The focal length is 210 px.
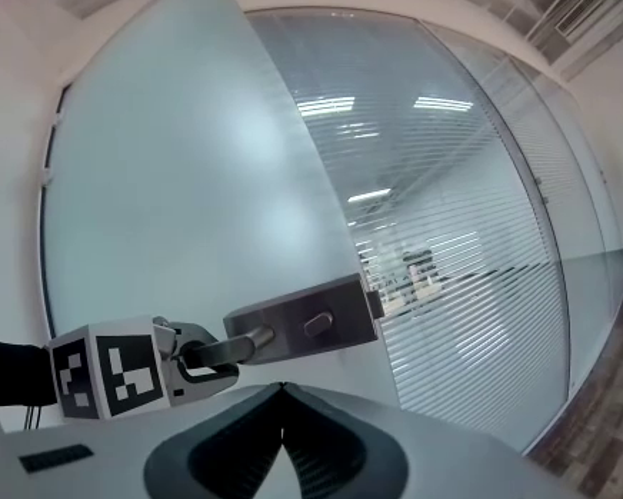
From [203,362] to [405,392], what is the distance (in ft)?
1.920

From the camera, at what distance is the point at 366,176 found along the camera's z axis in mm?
642

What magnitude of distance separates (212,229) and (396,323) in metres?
0.549

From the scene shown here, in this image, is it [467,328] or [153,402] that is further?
[467,328]

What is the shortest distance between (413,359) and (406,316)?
128mm

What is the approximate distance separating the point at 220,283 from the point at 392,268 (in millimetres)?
458

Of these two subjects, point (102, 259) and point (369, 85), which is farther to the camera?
point (369, 85)

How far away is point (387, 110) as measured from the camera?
72.4 cm

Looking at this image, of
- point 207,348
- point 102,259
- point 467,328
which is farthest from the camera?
point 467,328

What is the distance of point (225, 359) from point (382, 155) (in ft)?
2.339

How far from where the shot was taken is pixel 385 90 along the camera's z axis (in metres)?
0.750

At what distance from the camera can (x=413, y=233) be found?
0.629 metres

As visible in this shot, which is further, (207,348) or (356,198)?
(356,198)

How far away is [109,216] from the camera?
1.401ft

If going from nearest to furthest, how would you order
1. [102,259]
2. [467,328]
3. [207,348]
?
1. [207,348]
2. [102,259]
3. [467,328]

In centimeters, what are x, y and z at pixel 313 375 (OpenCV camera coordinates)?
(1.0, 28.9, 44.8)

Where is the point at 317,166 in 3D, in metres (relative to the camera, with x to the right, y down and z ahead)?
(0.021, -0.241, 0.616)

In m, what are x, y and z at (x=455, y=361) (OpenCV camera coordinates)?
(0.463, 0.334, 0.569)

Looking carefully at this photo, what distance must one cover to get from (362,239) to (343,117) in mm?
422

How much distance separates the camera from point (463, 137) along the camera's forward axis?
77.2cm

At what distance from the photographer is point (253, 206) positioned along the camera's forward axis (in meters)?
0.545

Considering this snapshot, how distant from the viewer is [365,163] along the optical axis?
0.652 metres

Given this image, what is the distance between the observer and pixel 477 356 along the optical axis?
0.586 meters
